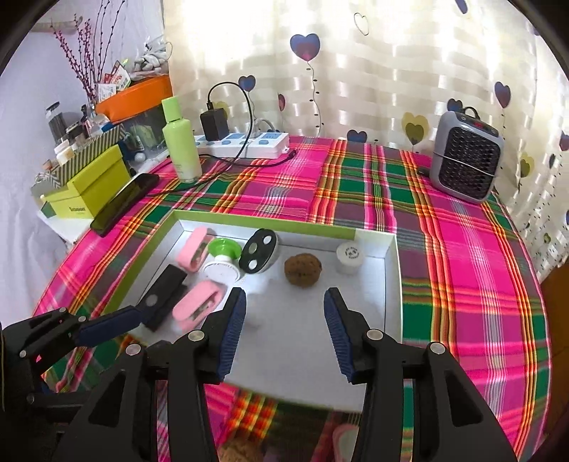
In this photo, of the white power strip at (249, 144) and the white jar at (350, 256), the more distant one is the white power strip.
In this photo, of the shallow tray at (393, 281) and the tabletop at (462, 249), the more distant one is the tabletop.
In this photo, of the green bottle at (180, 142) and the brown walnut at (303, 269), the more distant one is the green bottle.
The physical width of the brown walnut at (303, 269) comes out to 3.2 cm.
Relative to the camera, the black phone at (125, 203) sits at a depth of 31.1 cm.
